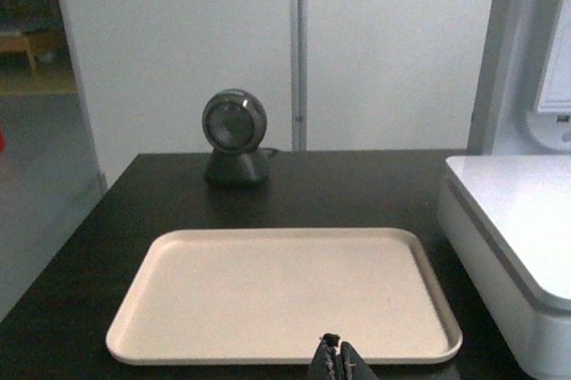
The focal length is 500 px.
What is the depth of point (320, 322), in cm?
44.6
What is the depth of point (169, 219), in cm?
64.0
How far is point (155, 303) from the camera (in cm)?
47.6
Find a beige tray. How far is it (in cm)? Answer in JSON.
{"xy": [215, 296], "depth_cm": 48.7}
